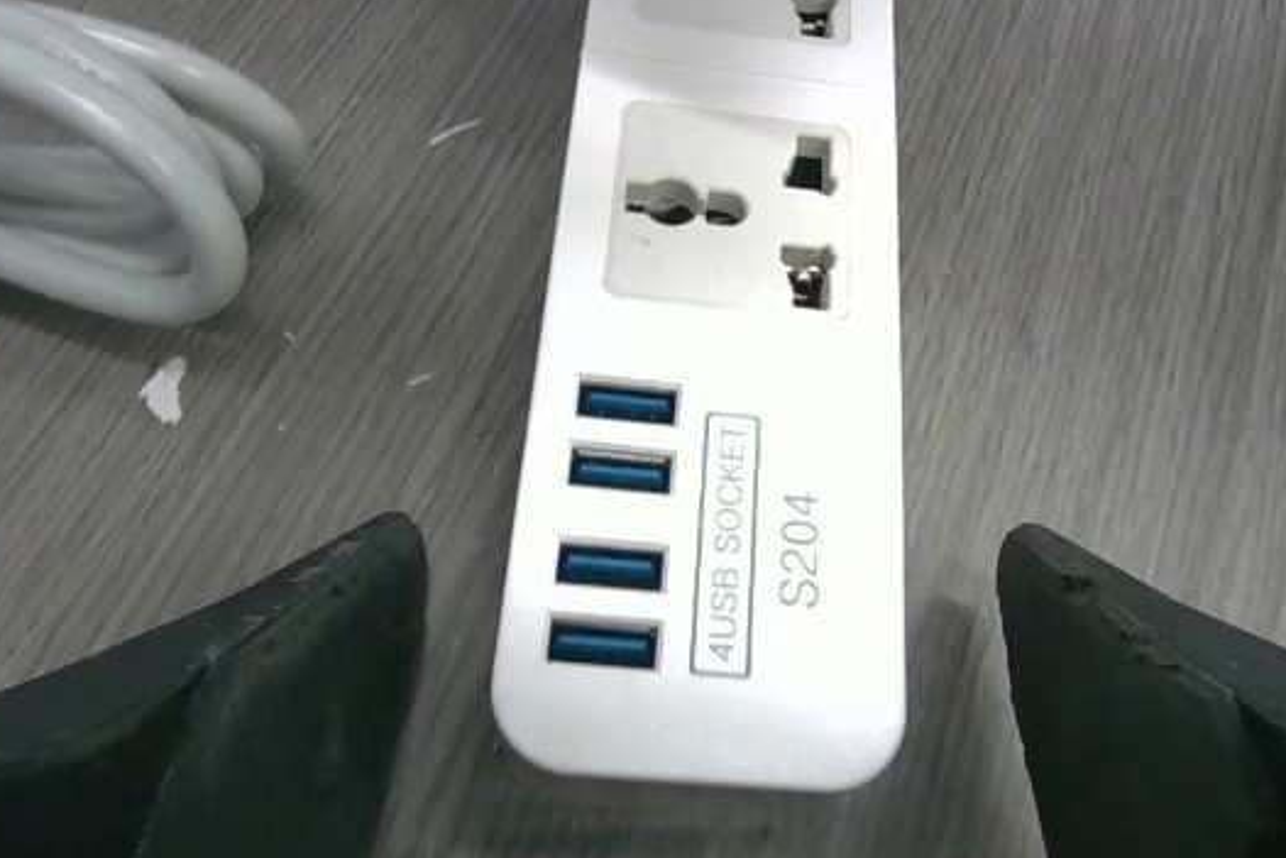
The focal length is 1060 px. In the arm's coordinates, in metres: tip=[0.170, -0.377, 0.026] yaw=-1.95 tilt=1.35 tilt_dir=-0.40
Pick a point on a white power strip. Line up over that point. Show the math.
White power strip: at (702, 641)
Where the gripper would land: (711, 544)
Error right in the image: about -0.003 m
Error up in the image: about -0.019 m
Image right, in the arm's axes = (cos(yaw), sin(yaw)) = (cos(-1.95), sin(-1.95)) = (-0.370, -0.929)
Image up, in the arm's axes = (-sin(yaw), cos(yaw)) = (0.929, -0.370)
Move = error right * image right + error up * image up = -0.003 * (-0.370, -0.929) + (-0.019) * (0.929, -0.370) = (-0.017, 0.010) m
Target = tip + move = (0.170, -0.377) + (-0.017, 0.010) = (0.153, -0.367) m
Distance to move = sqrt((-0.017)^2 + 0.010^2) = 0.01972 m
Lined up before moving (within 0.02 m)? 0.01972 < 0.02, so yes
